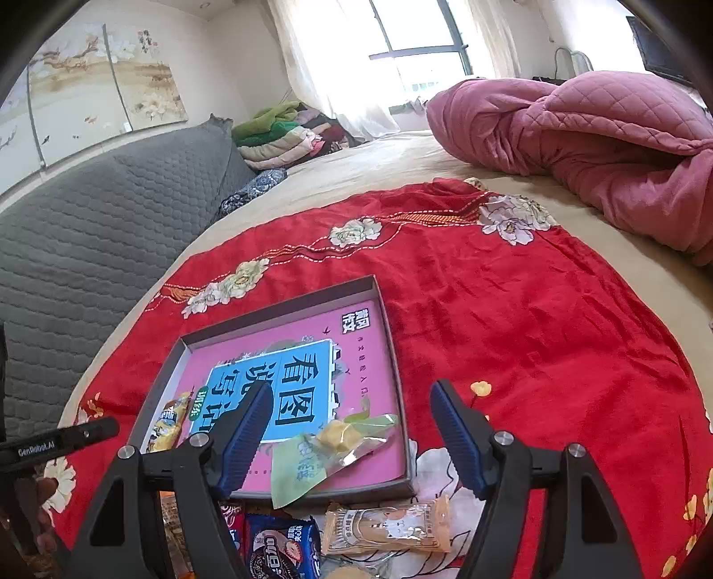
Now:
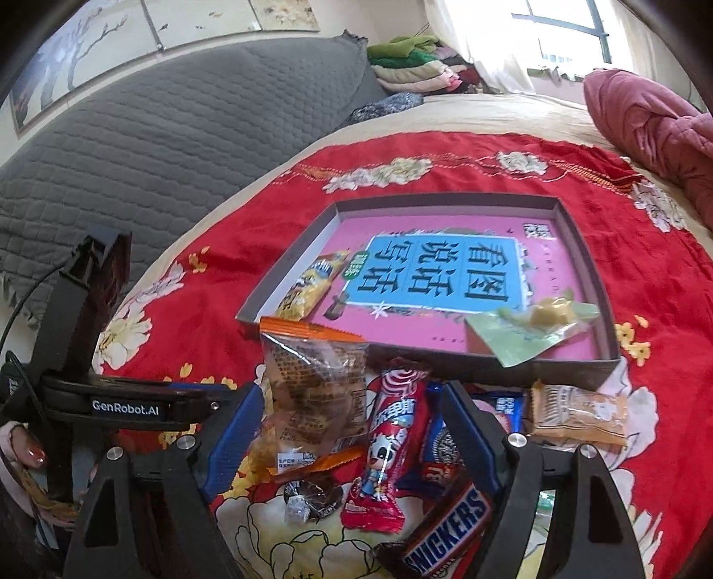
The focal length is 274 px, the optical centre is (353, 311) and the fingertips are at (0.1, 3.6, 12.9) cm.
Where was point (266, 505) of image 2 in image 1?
out of view
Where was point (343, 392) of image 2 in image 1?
[169, 535]
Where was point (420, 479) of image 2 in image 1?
out of view
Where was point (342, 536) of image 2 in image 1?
out of view
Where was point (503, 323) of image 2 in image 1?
[303, 448]
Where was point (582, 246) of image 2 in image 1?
[388, 336]
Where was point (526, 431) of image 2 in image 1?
[319, 552]
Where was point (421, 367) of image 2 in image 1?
[234, 504]
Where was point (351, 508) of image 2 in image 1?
out of view
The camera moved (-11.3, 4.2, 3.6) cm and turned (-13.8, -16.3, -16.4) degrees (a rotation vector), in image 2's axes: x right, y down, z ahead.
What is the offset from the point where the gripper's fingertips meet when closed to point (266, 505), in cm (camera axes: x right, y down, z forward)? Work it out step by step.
Same point in image 1: out of view, so can't triangulate
Depth ≈ 13.6 cm
Right of the camera ≈ -5.6 cm
Down from the camera ≈ 12.4 cm
Offset = (right, down, depth) - fingertips = (-5.6, 12.4, 13.6) - (0.1, 3.6, 12.9) = (-5.7, 8.8, 0.7) cm
Between the fingers? no
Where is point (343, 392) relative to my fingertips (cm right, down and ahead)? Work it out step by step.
Same point in image 1: (169, 535)
Lens distortion: too large to triangulate
Depth ≈ 13.1 cm
Right of the camera = (x - centre x) * depth / focal length = (343 - 353) * 13.1 / 274 = -0.5 cm
Down from the camera = (y - centre y) * depth / focal length = (392 - 311) * 13.1 / 274 = 3.9 cm
Offset = (right, down, depth) - fingertips = (-0.5, 3.9, 13.1) - (0.1, 3.6, 12.9) = (-0.6, 0.3, 0.2) cm
Between the fingers? yes
